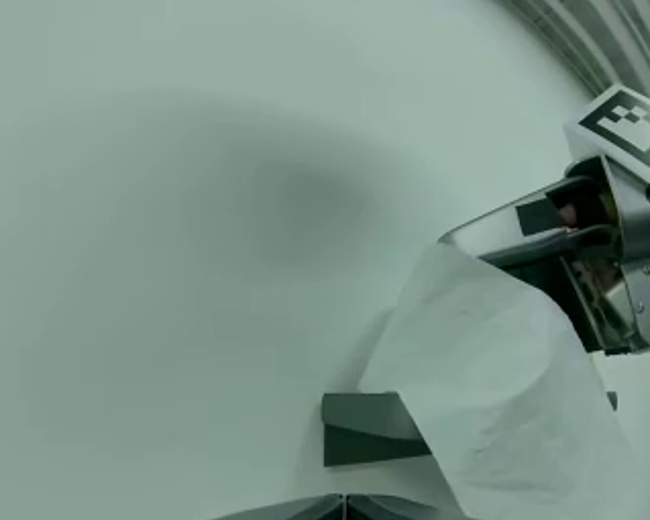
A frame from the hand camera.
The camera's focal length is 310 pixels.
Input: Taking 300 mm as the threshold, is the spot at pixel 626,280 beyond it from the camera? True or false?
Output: false
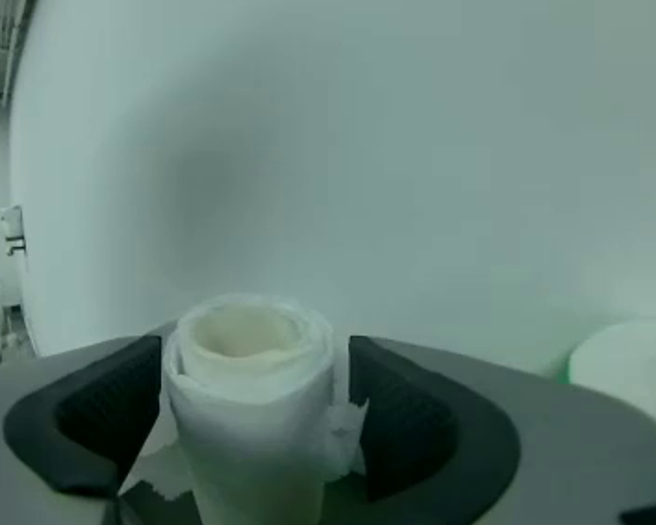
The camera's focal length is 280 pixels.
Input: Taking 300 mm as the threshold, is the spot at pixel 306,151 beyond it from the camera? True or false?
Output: false
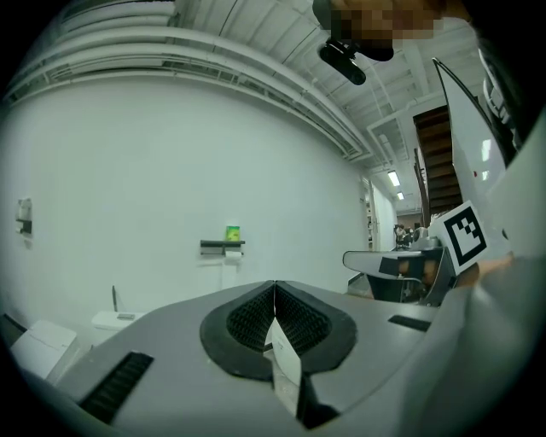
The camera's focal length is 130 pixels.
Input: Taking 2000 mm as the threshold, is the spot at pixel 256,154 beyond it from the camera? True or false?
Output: false
